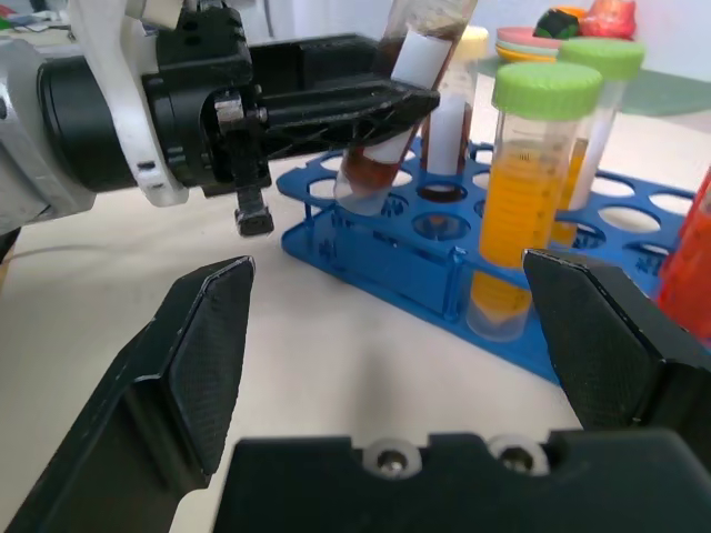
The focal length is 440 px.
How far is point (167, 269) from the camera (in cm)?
24.9
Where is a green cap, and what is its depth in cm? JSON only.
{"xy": [534, 91], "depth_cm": 14.0}
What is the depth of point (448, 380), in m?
0.185
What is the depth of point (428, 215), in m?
0.217
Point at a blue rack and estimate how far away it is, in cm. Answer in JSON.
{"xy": [416, 260], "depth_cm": 20.3}
